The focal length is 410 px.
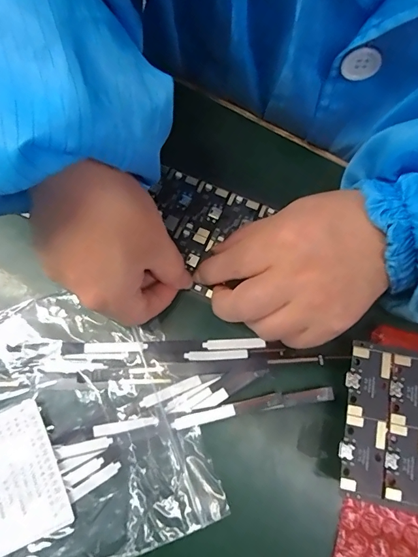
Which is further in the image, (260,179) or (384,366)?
(260,179)

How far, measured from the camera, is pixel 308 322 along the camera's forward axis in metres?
0.220

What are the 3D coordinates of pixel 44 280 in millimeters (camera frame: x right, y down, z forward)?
(-106, 1, 263)

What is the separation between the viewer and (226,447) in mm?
245

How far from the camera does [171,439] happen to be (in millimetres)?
232

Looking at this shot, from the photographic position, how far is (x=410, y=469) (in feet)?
0.673

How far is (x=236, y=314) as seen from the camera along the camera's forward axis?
22.5 centimetres

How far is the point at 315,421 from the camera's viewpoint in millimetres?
238

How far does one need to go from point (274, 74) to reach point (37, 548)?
293 mm

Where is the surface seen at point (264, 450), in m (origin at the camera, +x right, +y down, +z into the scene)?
(0.032, 0.100, 0.237)

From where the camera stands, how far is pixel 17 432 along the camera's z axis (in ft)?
0.759

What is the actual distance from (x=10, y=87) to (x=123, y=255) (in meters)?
0.081

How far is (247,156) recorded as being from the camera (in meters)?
0.337

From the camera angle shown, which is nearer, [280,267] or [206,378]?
[280,267]

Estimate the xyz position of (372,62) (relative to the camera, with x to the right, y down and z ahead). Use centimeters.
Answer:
(8.5, -11.3, 21.2)

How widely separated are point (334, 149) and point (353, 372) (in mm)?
152

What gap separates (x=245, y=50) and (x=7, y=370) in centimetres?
23.1

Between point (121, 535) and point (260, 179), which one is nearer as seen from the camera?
point (121, 535)

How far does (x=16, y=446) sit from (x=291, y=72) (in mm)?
261

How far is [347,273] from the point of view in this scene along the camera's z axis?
0.689 ft

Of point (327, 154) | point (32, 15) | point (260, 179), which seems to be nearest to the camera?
point (32, 15)

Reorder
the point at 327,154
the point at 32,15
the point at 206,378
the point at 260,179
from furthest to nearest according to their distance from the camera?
the point at 260,179 > the point at 327,154 > the point at 206,378 > the point at 32,15

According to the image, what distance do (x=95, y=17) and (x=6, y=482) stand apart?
0.238 metres
